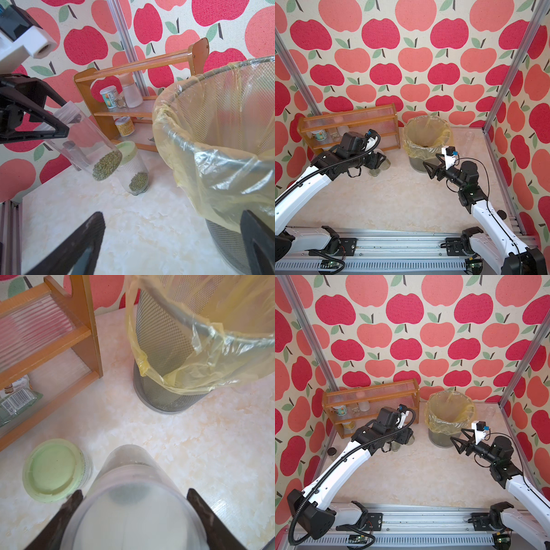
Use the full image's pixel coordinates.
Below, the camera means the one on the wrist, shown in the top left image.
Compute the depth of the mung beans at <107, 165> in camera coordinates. From the viewpoint of this photo, the mung beans at <107, 165> is 27.2 centimetres away.
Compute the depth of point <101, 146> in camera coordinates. From the viewpoint of this photo, point <101, 146> is 26.8 centimetres away.
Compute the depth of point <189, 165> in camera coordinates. From the viewpoint of this photo, point <189, 165> is 12.3 centimetres away.
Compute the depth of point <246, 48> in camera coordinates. From the viewpoint of this photo, point <246, 48> is 40.0 centimetres away.
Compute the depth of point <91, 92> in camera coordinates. From the viewpoint of this photo, point <91, 92> is 74.0 centimetres away.
